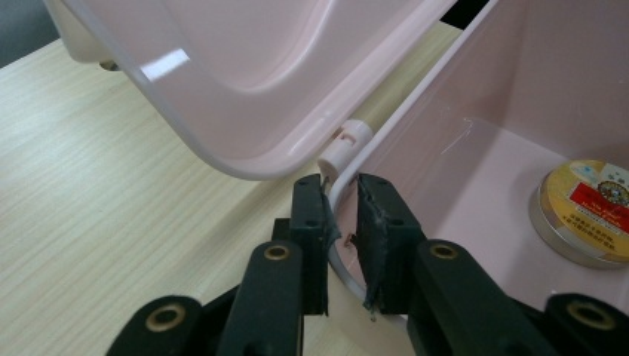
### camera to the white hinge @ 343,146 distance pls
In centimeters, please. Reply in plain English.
The white hinge @ 343,146 sits about 11.7 cm away.

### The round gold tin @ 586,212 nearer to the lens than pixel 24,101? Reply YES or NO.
YES.

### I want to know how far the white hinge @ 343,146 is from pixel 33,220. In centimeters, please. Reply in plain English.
Roughly 26.2 cm in a straight line.

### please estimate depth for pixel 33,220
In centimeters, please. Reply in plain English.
24.4 cm.

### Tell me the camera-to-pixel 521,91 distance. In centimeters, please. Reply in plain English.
It's roughly 25.1 cm from the lens.

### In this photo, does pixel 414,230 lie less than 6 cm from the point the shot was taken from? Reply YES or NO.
NO.

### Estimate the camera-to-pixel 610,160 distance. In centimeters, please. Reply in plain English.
Pixel 610,160 sits about 24.4 cm away.

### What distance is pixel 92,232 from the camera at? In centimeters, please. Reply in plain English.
Somewhere near 23.7 cm.

